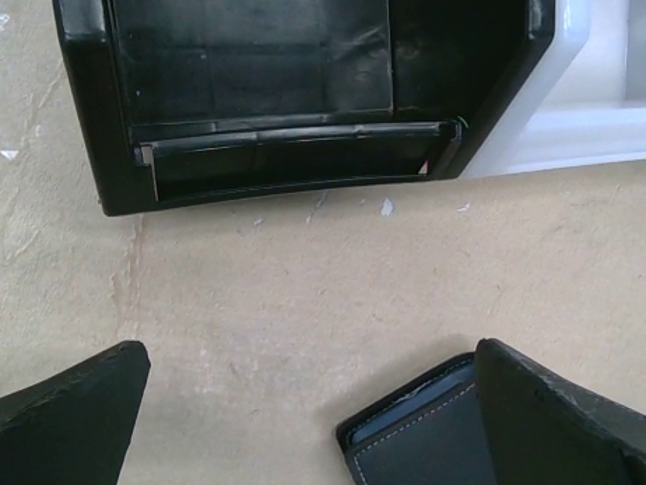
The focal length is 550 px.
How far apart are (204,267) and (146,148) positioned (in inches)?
2.65

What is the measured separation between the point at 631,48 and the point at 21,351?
11.04 inches

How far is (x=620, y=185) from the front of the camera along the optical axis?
262mm

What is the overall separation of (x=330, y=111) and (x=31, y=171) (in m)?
0.104

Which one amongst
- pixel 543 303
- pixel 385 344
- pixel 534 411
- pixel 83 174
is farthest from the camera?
pixel 543 303

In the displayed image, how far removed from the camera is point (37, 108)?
17.7 centimetres

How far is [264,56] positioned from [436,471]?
180 mm

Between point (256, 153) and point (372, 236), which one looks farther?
point (372, 236)

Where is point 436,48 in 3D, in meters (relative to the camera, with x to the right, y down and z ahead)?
(0.039, -0.066, 0.186)

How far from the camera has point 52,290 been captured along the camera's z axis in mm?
186

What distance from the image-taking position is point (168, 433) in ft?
0.680

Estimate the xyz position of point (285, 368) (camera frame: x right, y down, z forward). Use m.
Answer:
(-0.015, 0.051, 0.219)

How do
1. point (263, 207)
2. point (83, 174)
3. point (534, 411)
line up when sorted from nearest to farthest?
point (534, 411) < point (83, 174) < point (263, 207)

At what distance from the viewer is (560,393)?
99mm

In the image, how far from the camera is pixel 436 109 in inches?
7.33

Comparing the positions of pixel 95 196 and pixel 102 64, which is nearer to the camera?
pixel 102 64

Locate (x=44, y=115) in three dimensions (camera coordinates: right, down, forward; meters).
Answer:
(-0.090, -0.041, 0.178)

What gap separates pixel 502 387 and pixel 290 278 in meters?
0.109

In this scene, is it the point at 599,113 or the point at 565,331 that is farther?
the point at 565,331

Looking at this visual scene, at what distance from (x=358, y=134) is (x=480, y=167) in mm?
51

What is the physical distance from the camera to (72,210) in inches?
7.27

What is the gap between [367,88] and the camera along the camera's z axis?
0.685 ft

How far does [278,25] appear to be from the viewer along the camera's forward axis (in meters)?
0.195
